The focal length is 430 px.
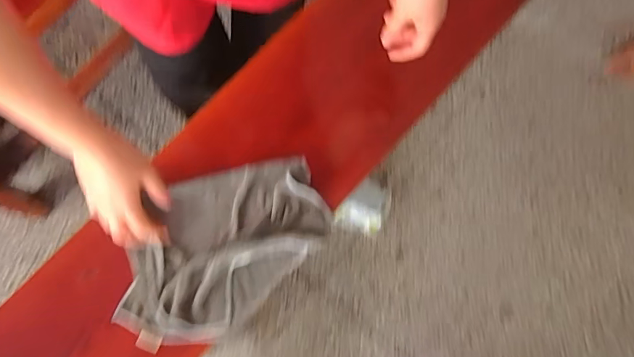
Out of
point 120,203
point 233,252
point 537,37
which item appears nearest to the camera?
point 120,203

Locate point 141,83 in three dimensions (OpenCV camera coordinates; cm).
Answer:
(-43.6, -23.6, 104.8)

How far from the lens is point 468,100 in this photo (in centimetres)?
105.9

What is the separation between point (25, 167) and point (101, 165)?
0.766 meters

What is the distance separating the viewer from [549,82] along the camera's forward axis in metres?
1.061

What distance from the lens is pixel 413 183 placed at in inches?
40.18

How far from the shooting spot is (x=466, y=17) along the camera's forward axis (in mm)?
613

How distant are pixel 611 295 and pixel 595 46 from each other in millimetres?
573

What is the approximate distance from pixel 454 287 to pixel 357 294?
0.212 m

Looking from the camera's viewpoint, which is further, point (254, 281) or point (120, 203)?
point (254, 281)

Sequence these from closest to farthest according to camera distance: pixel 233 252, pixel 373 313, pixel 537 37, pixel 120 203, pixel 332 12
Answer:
pixel 120 203 < pixel 233 252 < pixel 332 12 < pixel 373 313 < pixel 537 37

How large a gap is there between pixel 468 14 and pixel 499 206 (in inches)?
21.00

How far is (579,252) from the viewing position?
98.9 cm

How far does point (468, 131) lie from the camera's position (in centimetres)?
104.8

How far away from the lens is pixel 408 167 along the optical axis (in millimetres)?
1028

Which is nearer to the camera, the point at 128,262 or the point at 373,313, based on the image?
the point at 128,262

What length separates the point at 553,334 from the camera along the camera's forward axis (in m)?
0.953

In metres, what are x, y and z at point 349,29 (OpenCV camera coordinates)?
(0.044, -0.210, 0.617)

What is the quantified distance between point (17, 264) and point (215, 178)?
0.708 m

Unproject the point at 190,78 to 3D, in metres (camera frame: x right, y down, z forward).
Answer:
(-0.211, -0.166, 0.711)

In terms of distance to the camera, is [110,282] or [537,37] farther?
[537,37]

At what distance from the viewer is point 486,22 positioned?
0.618 metres

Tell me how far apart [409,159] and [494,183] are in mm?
198
